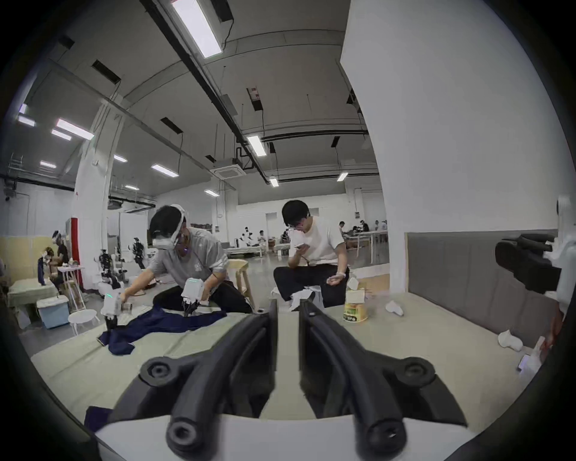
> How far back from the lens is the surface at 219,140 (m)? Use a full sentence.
The surface at 219,140 is at a depth of 6.343 m.
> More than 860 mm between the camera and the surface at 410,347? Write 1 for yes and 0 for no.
0
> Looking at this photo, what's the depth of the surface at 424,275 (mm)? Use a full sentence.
The camera sees the surface at 424,275 at a depth of 738 mm.
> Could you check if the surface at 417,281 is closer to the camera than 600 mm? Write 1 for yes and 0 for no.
0
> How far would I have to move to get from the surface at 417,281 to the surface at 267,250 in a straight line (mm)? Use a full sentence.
As the crow flies, the surface at 417,281 to the surface at 267,250 is 8250 mm.
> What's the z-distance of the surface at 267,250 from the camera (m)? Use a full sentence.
The camera is separated from the surface at 267,250 by 8.803 m.
